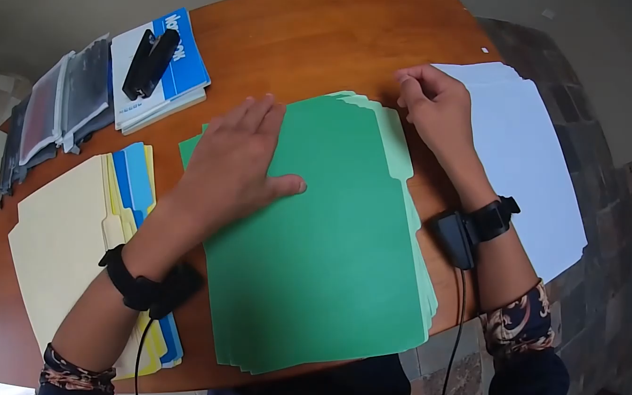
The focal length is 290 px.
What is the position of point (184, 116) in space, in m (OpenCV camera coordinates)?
(-0.172, -0.115, 0.351)

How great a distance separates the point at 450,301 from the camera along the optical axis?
313 mm

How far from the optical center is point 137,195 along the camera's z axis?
1.056 ft

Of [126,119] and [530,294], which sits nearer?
[530,294]

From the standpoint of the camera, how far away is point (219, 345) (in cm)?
28.2

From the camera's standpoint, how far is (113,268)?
0.205 m

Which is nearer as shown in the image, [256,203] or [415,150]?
[256,203]

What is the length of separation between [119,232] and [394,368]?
49.7 cm

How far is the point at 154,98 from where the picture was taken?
336mm

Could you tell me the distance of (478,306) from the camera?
0.311m

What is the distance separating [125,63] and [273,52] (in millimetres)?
233

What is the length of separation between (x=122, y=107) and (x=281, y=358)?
39.4 cm

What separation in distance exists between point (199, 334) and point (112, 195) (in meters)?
0.218

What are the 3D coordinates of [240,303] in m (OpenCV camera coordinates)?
(-0.083, 0.115, 0.295)

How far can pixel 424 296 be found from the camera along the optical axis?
0.985 feet

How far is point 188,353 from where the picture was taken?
27.8cm

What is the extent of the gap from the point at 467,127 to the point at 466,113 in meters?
0.015

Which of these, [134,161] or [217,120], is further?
[134,161]

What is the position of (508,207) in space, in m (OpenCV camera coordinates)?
(0.216, 0.002, 0.270)

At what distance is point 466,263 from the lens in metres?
0.297

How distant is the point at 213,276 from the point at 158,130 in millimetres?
214
